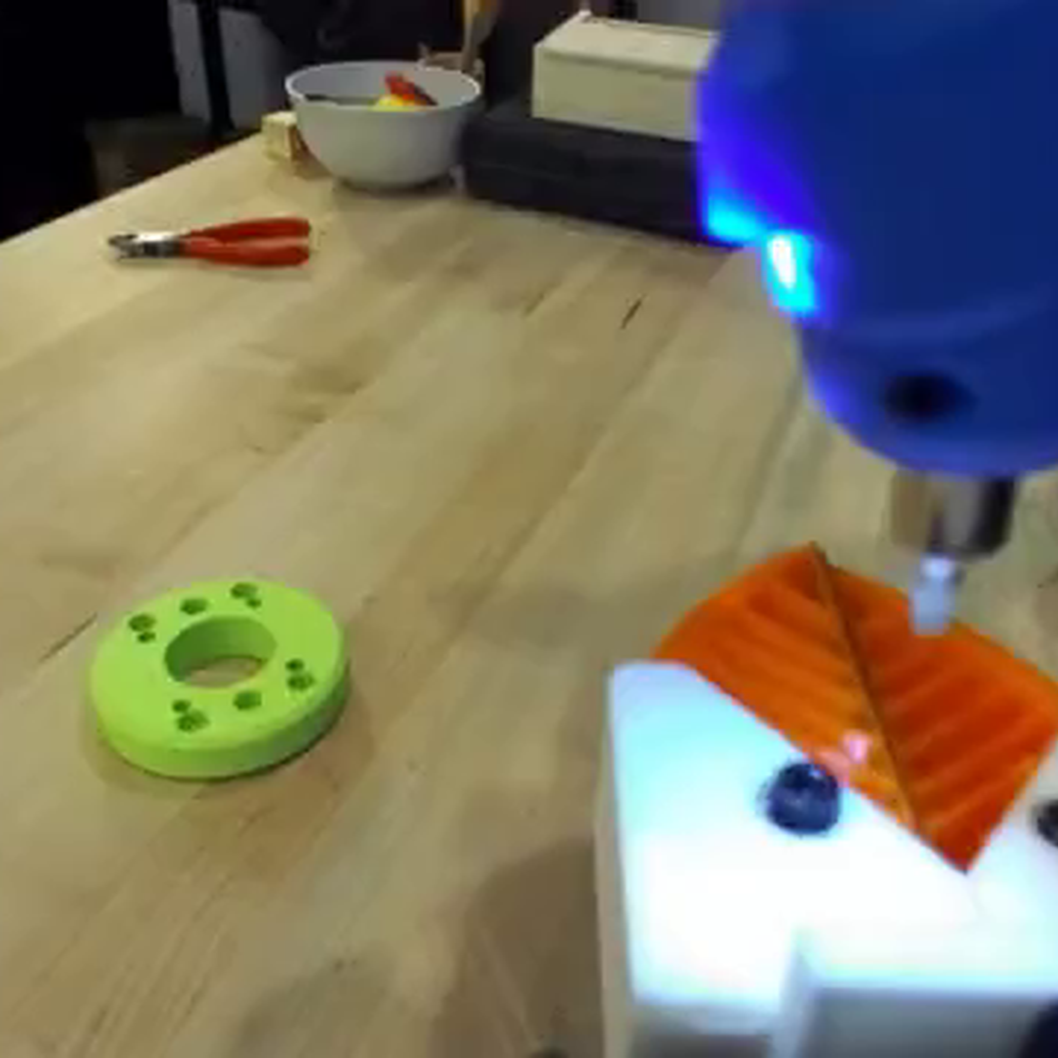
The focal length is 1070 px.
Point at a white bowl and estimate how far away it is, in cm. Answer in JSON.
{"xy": [383, 121], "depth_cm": 79.1}
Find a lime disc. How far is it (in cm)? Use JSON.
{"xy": [218, 674], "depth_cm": 39.5}
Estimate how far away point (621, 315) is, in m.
0.69
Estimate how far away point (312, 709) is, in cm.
36.7
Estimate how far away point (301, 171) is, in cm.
88.3
